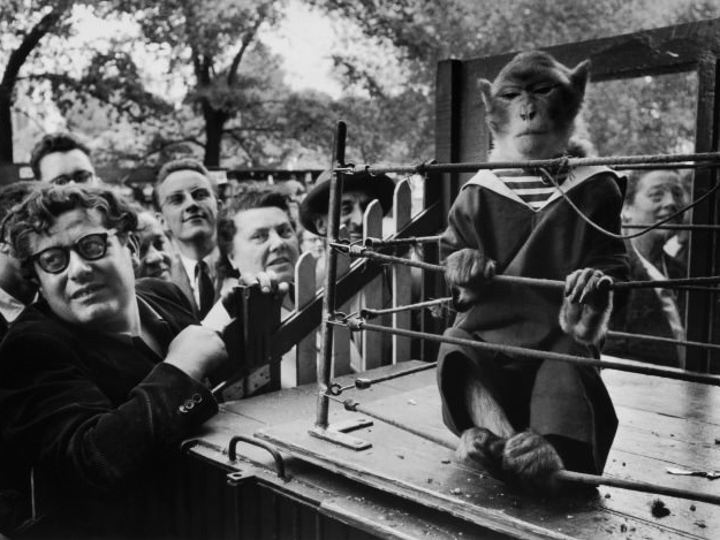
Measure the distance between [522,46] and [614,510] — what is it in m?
10.2

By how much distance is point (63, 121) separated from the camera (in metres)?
10.4

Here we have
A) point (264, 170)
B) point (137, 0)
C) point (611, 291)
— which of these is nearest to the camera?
point (611, 291)

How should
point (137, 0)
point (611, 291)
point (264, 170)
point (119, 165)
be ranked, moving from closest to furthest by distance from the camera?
point (611, 291), point (264, 170), point (137, 0), point (119, 165)

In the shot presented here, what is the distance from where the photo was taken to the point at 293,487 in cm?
254

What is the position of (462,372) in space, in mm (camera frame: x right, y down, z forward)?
(308, 308, 2261)

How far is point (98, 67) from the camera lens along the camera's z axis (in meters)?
9.55

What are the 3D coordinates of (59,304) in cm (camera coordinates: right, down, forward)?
(-118, 14, 294)

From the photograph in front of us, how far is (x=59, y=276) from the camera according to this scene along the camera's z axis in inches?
115

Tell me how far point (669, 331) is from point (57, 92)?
7.59 meters

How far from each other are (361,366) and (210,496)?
142cm

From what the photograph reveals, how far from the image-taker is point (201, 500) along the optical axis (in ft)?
9.86

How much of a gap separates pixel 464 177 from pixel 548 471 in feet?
8.66

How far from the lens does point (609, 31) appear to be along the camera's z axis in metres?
11.1

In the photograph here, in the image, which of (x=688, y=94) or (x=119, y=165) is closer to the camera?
(x=688, y=94)

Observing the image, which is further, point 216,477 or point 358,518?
point 216,477

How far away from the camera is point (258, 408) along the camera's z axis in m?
3.41

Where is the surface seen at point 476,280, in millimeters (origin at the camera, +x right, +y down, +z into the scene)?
(332, 30, 2147)

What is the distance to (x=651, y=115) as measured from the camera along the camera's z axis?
9.24 metres

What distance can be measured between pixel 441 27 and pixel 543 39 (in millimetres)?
1548

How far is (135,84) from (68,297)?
7.69m

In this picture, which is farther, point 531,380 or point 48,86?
point 48,86

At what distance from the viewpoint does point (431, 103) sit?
11816mm
